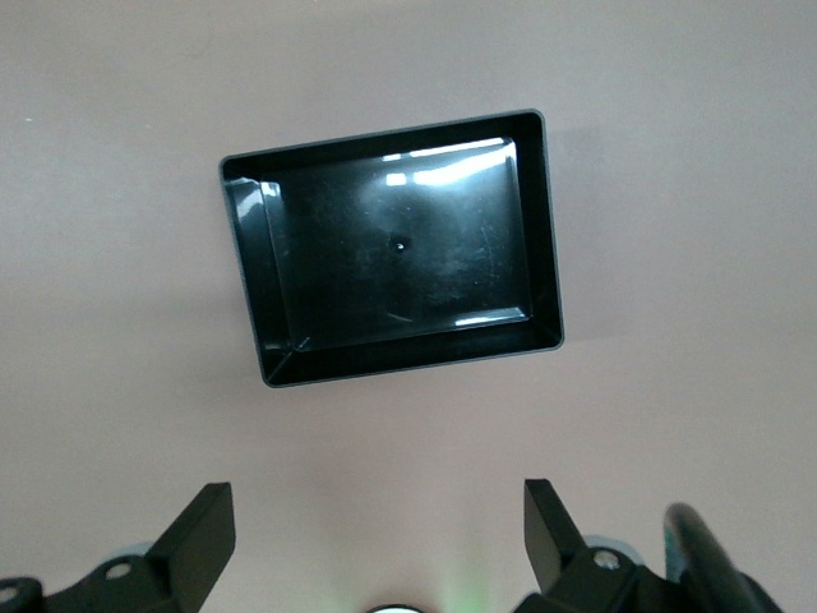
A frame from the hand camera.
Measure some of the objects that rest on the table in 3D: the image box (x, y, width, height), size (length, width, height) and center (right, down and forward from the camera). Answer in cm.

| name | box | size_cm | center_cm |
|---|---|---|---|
| black plastic tray | [221, 111, 342, 276] | [33.0, 24.9, 7.4] | [-1.2, -6.2, 55.9] |

